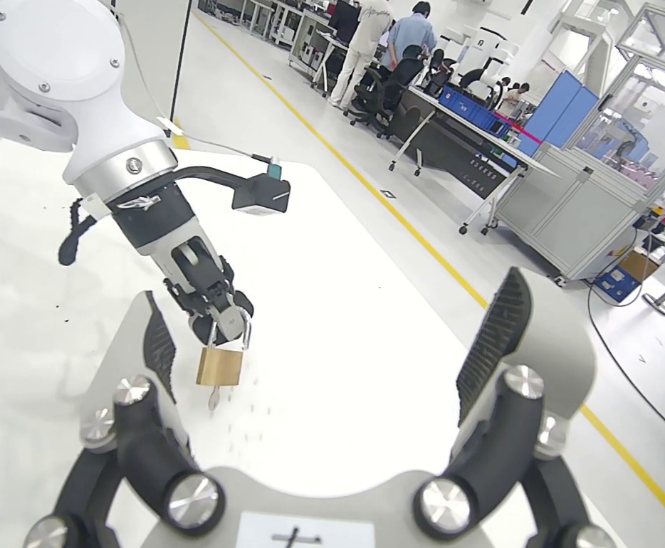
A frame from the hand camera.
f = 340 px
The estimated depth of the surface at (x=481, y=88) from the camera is 3.8 meters.
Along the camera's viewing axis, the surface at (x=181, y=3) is 1.7 meters out.
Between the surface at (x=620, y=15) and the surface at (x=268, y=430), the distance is 7.7 meters.
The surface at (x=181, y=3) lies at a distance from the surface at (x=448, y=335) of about 2.2 meters.
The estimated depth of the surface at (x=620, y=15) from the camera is 5.0 meters.
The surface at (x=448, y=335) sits 0.5 meters from the camera.
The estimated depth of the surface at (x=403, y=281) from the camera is 0.6 meters.
